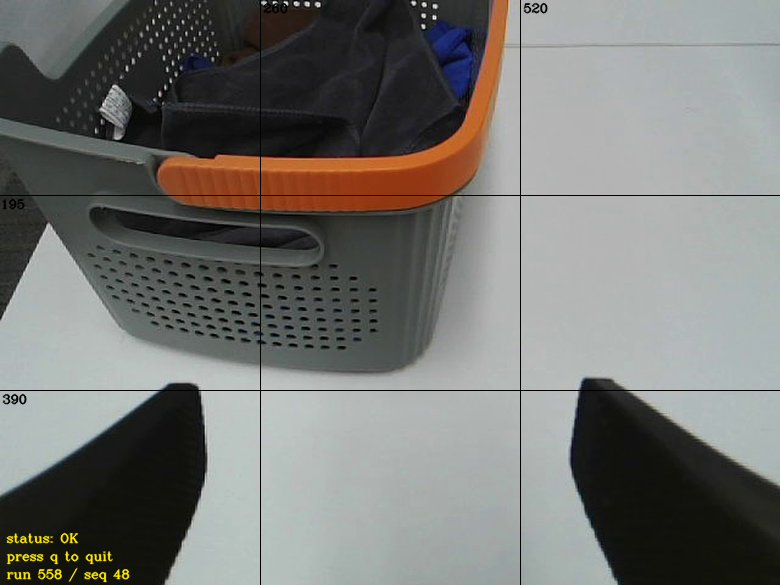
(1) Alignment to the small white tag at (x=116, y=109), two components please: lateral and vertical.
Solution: left by 7.0 in and up by 1.0 in
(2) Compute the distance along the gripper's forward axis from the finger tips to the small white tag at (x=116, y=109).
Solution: 12.6 in
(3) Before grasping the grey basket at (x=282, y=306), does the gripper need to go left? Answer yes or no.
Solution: yes
